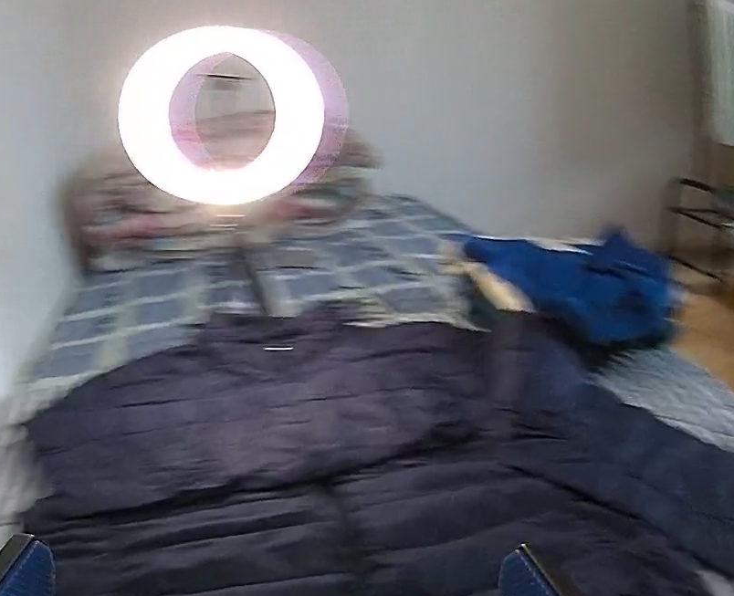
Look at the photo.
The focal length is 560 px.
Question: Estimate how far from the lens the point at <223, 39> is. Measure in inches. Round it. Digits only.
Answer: 28

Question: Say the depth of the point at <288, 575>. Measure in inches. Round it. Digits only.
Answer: 16

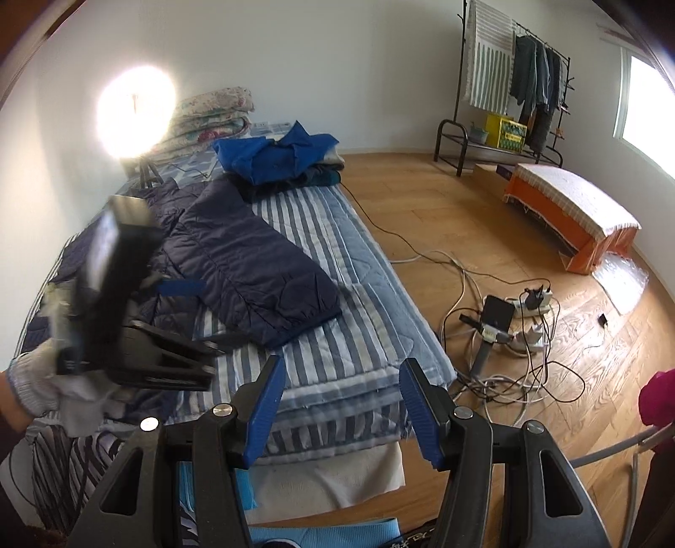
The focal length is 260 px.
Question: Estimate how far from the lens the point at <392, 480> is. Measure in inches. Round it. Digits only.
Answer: 17

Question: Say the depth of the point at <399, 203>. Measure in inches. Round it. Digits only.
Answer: 50

